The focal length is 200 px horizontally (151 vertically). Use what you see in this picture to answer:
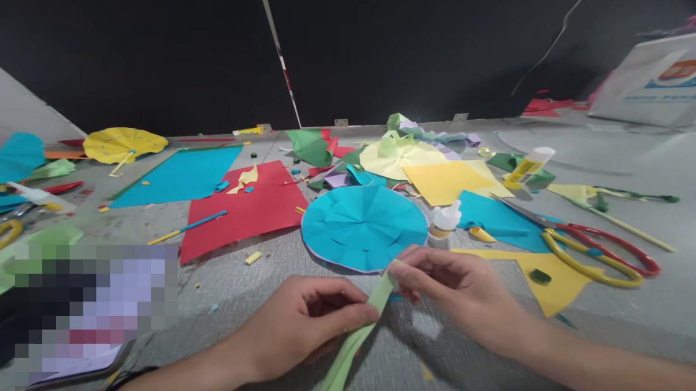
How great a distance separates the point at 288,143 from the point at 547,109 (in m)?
1.03

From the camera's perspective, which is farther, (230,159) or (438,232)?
(230,159)

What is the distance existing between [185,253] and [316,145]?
1.429 ft

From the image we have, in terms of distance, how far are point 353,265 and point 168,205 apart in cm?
41.1

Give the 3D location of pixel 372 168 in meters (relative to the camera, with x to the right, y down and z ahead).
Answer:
(0.056, -0.086, 0.465)

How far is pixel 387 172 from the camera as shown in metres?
0.45

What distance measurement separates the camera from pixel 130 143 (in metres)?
0.61

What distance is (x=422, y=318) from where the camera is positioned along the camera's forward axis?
23.3 centimetres

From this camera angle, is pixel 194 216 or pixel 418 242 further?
pixel 194 216

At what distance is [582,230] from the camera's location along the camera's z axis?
31.8 centimetres

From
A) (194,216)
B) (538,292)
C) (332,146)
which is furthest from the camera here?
(332,146)

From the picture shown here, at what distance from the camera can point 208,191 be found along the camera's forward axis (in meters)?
0.43

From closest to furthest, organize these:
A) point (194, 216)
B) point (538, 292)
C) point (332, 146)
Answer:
point (538, 292) < point (194, 216) < point (332, 146)

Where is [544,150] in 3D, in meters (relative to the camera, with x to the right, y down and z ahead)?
(0.325, -0.101, 0.341)

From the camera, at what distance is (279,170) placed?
19.13 inches

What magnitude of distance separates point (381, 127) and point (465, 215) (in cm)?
49.9

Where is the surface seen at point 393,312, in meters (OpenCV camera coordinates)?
(0.050, 0.172, 0.237)

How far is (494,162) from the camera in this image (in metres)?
0.49

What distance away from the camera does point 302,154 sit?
1.739ft

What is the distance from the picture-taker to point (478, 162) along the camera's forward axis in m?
0.48

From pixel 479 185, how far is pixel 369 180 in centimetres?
22.1

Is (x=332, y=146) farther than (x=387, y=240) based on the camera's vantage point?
Yes

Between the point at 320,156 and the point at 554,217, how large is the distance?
19.28 inches
